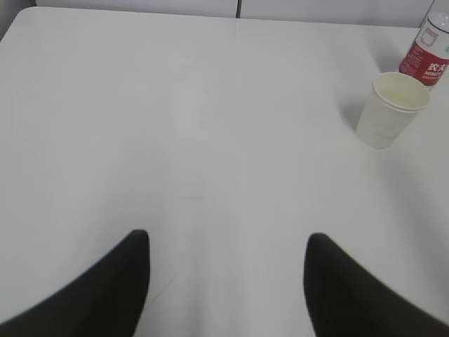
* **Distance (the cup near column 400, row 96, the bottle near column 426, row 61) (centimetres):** 12
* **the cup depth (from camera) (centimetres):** 43
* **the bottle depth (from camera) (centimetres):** 50
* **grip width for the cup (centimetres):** 6
